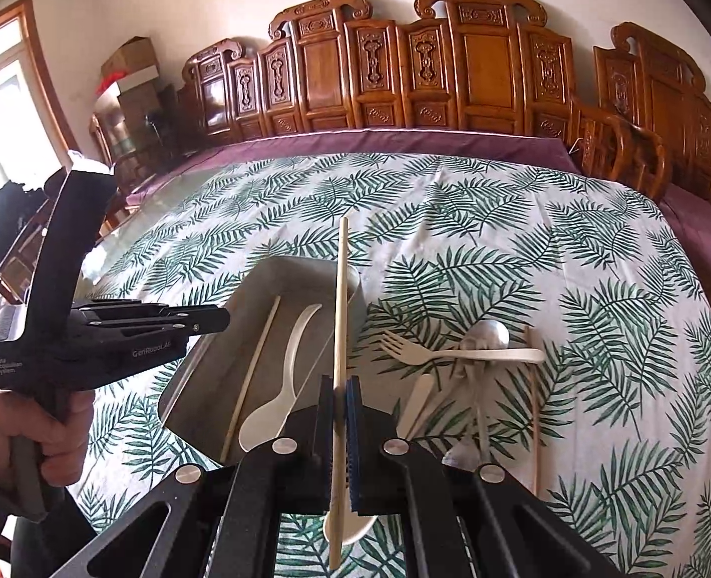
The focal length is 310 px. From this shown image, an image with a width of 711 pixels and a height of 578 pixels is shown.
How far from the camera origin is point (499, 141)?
0.908m

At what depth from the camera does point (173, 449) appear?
0.231 meters

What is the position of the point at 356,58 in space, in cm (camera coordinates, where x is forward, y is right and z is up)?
(104.3, 1.8, 98.3)

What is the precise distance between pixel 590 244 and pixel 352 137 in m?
0.987

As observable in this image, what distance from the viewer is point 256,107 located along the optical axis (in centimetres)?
133.8

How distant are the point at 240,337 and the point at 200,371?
0.195 feet

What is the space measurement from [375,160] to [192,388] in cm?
55.1

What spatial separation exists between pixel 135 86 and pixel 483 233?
209.9cm

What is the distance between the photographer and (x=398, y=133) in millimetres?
1063

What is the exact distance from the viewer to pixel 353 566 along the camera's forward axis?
150mm

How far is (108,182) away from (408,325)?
0.888ft

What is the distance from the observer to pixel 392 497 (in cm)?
6.3

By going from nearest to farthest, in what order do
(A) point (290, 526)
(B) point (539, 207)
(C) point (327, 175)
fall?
(A) point (290, 526)
(B) point (539, 207)
(C) point (327, 175)

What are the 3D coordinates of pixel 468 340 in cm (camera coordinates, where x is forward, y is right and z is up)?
(26.6, 10.3, -4.5)

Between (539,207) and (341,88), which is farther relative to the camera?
(341,88)

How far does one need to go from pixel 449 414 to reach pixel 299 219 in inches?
14.56

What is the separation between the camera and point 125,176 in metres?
1.306

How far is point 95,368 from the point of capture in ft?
0.319

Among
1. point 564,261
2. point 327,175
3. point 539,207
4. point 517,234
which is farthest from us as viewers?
point 327,175

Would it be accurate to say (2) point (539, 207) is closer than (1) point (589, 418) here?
No

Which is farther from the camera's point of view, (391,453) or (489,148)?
(489,148)

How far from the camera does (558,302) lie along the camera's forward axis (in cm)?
28.5

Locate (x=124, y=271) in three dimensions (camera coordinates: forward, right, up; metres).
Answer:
(0.498, -0.466, 0.044)
